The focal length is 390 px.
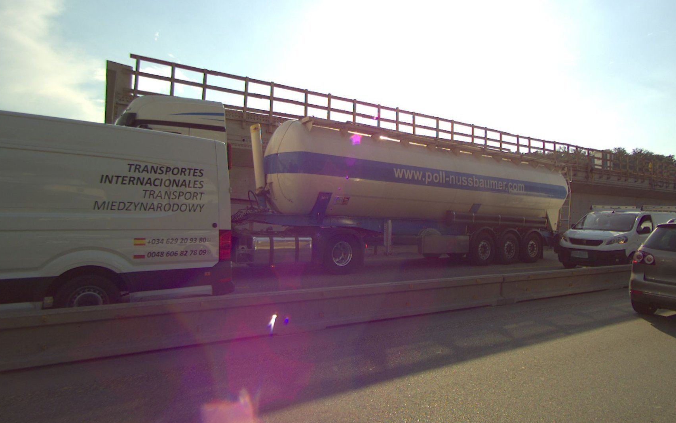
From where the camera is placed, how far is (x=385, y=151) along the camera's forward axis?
10.7 meters

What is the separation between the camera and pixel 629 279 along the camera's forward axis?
19.3 feet

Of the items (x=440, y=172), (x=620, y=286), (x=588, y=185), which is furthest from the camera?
(x=588, y=185)

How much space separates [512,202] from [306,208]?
782 cm

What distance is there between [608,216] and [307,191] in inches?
412

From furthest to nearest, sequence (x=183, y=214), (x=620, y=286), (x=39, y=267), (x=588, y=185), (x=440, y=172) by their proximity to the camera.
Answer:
(x=588, y=185), (x=440, y=172), (x=620, y=286), (x=183, y=214), (x=39, y=267)

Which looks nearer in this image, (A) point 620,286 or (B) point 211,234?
(B) point 211,234

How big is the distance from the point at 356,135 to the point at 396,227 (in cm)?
290

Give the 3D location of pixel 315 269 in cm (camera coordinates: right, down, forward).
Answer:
(-60, 145, 1007)

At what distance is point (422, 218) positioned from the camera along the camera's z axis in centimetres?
1207

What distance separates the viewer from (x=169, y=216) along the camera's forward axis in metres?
5.05

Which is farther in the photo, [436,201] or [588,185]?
[588,185]

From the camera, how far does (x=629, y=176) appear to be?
32343mm

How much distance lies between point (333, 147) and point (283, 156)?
4.24 ft

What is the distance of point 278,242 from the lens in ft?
29.9

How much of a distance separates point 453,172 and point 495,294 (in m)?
5.57

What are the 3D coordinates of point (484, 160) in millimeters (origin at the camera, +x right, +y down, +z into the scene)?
(4847, -1632, 13101)

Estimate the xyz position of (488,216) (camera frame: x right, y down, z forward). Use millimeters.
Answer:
(4979, 149, 13067)

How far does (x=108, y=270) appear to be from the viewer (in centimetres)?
483

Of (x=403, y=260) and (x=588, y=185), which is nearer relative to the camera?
(x=403, y=260)

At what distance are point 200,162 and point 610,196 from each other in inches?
1456

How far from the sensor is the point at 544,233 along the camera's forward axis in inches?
621

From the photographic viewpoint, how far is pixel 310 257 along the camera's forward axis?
9.68 meters
